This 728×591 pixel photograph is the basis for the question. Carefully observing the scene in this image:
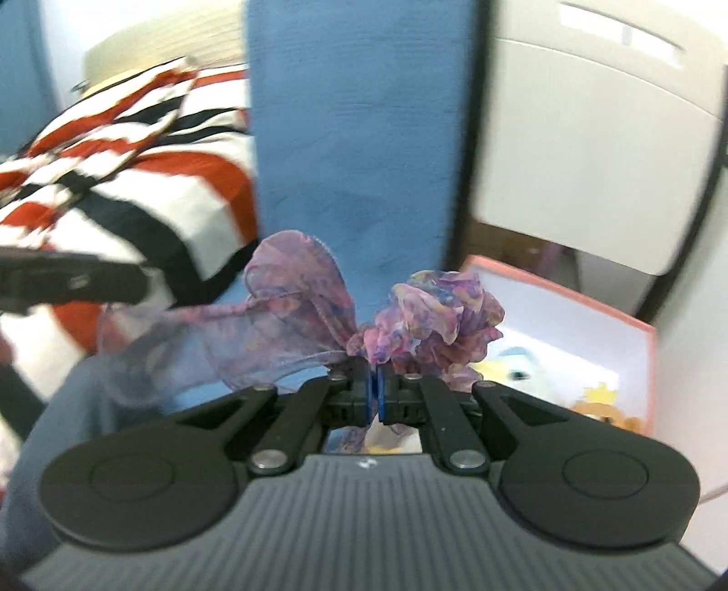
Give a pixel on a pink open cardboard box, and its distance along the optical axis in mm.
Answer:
(591, 313), 365 mm

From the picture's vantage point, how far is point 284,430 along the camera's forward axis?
0.07 metres

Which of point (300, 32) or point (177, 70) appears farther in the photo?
point (177, 70)

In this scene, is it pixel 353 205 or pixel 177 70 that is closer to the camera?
pixel 353 205

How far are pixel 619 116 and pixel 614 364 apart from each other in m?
0.32

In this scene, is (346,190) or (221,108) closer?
(346,190)

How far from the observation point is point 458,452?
58 millimetres

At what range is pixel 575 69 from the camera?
0.25 meters

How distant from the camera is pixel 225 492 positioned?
0.147 feet

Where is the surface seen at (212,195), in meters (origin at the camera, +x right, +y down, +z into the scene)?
(-0.310, -0.173, 0.595)

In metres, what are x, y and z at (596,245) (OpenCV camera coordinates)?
(0.273, -0.045, 0.340)

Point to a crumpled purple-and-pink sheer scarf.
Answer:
(318,328)

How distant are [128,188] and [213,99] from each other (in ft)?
1.18

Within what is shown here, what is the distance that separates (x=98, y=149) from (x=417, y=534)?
113.9 centimetres

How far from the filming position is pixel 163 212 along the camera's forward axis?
20.43 inches

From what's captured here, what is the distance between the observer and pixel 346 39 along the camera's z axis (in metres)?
0.34

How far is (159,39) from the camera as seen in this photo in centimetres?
86.2

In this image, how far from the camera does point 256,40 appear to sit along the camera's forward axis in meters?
0.39

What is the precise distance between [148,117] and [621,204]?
1115mm
